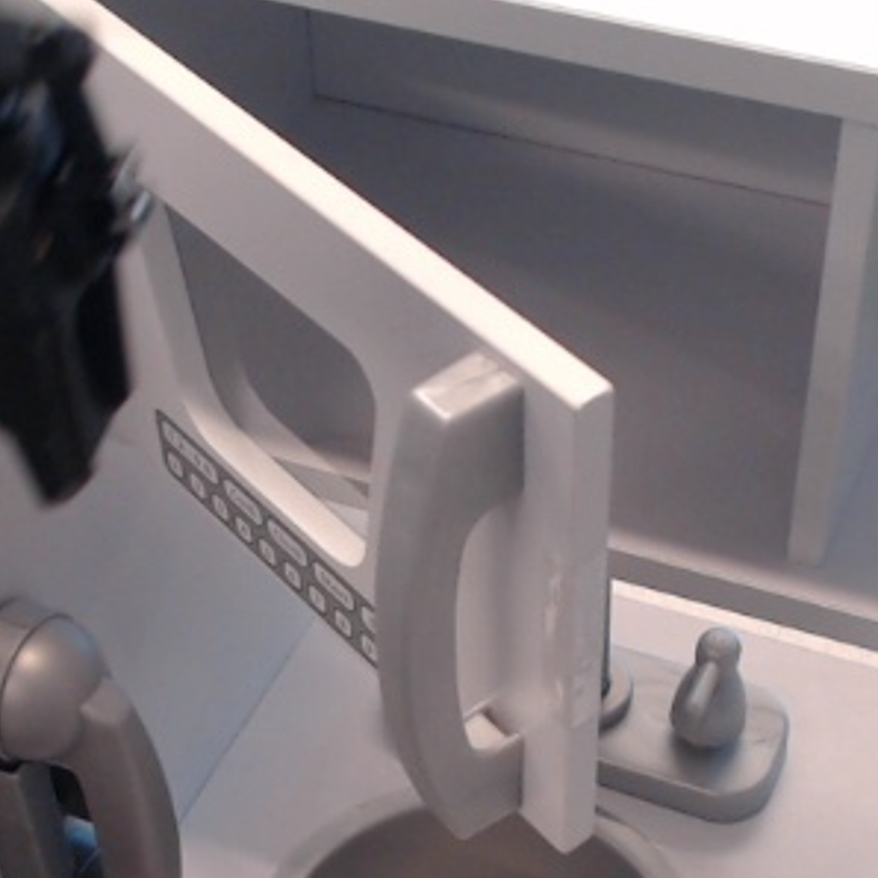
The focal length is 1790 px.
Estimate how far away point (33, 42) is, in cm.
23.3
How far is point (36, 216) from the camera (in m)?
0.24
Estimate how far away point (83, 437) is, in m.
0.26
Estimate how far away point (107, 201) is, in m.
0.24
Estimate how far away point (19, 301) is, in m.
0.24
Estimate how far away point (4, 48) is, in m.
0.23
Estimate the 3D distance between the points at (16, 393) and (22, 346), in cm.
1.0
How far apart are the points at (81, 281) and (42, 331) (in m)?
0.01
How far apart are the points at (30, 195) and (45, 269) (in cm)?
1.0
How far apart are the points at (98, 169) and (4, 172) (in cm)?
1.2
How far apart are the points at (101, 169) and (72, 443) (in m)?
0.04
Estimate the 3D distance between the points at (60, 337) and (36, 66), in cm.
3.8
